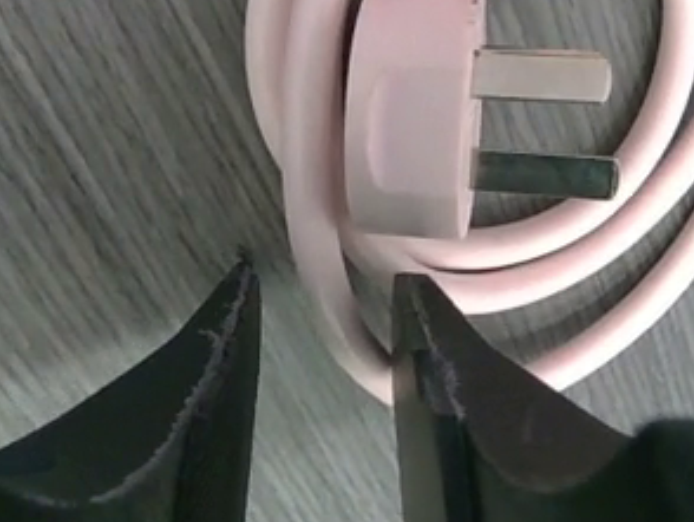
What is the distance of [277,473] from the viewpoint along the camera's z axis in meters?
0.17

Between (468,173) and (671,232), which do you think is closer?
(468,173)

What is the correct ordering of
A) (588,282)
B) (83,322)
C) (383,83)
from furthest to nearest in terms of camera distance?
(588,282)
(83,322)
(383,83)

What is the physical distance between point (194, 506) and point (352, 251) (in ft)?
0.26

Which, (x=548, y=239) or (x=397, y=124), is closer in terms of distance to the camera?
(x=397, y=124)

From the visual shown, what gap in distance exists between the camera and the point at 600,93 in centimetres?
13.6

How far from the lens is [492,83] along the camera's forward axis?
13.0cm

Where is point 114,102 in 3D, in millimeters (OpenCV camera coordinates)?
(-34, -24, 136)

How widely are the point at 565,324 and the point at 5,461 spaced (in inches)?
4.90

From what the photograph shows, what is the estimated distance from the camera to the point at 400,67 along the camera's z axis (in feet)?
0.41

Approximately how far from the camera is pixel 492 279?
0.539ft

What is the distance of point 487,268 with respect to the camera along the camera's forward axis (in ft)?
0.54

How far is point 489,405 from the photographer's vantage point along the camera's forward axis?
93 millimetres

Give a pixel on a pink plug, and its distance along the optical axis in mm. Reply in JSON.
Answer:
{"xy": [409, 119], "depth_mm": 127}

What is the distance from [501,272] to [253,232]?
45 millimetres

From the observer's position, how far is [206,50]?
138mm

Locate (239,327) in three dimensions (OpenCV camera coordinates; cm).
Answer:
(-1.4, 0.8, 12.3)

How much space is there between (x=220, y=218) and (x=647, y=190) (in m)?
0.08
